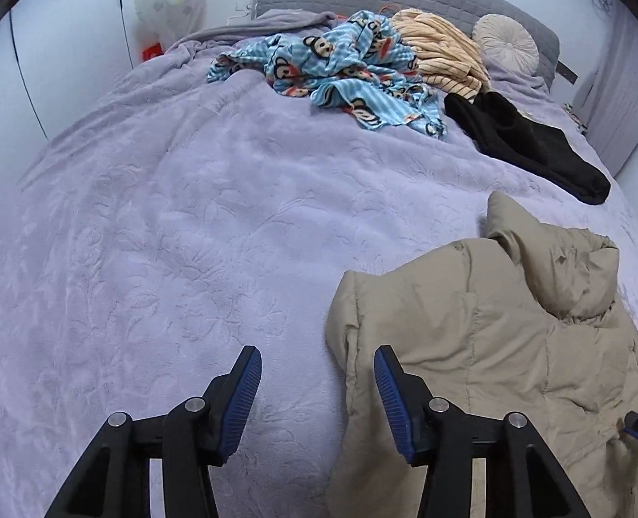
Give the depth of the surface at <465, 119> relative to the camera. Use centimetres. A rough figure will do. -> about 45cm
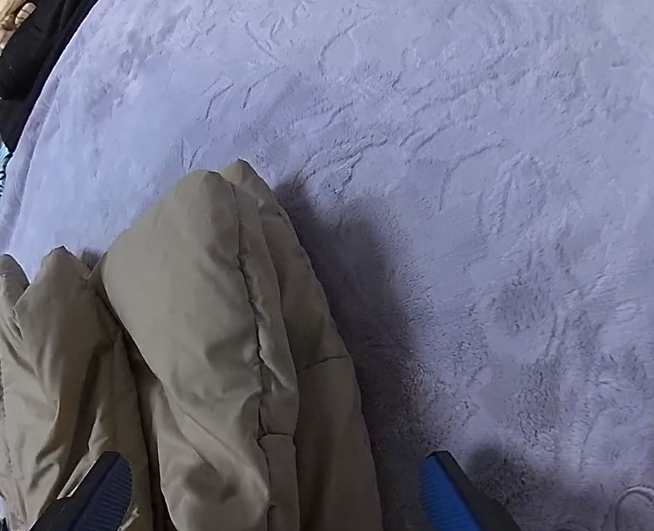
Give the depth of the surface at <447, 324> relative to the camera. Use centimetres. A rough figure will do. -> about 15cm
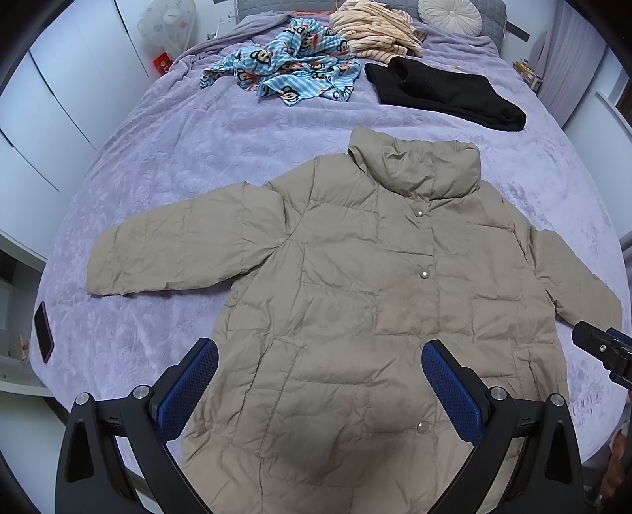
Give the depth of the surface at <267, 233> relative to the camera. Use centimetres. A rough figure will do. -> about 34cm
